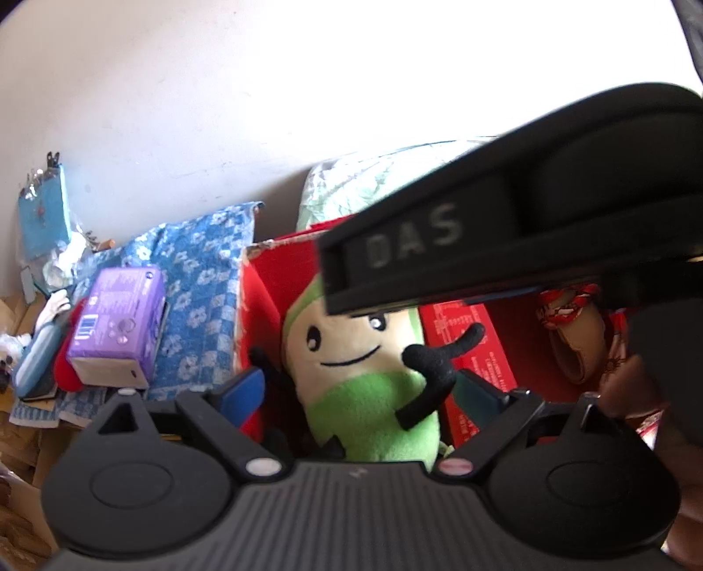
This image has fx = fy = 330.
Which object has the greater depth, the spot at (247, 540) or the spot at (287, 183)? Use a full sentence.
Between the spot at (247, 540) and the spot at (287, 183), the object deeper in the scene is the spot at (287, 183).
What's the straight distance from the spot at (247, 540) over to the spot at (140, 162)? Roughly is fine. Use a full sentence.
The spot at (247, 540) and the spot at (140, 162) are 699 mm apart.
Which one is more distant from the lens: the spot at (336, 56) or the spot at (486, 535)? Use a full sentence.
Between the spot at (336, 56) and the spot at (486, 535), the one lying at greater depth is the spot at (336, 56).
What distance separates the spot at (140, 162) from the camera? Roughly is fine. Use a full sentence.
Seen from the camera, the spot at (140, 162) lies at a depth of 504 mm.
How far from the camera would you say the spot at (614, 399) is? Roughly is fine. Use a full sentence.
The range from the camera to the spot at (614, 399) is 64 mm.
